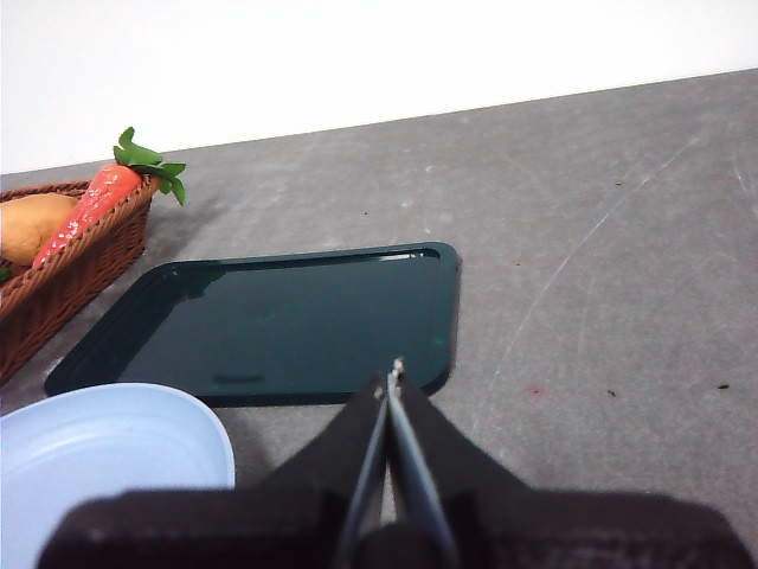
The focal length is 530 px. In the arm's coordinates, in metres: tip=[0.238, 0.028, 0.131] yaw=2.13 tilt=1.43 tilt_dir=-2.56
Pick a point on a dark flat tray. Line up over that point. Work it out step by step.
Dark flat tray: at (286, 326)
Where the gripper would land: below the picture
Gap right in the picture ≈ -0.086 m
Gap up in the picture ≈ 0.211 m
Picture right, in the arm's axes = (cos(yaw), sin(yaw)) = (cos(2.13), sin(2.13)) = (-0.531, 0.848)
Picture up, in the arm's axes = (-sin(yaw), cos(yaw)) = (-0.848, -0.531)
Move = gap right × picture right + gap up × picture up = -0.086 × (-0.531, 0.848) + 0.211 × (-0.848, -0.531) = (-0.133, -0.185) m
Goal = tip + move = (0.238, 0.028) + (-0.133, -0.185) = (0.105, -0.157) m
Distance to move = √((-0.133)² + (-0.185)²) = 0.228 m
Lined up already (within 0.02 m)? 0.228 ≥ 0.02, so no
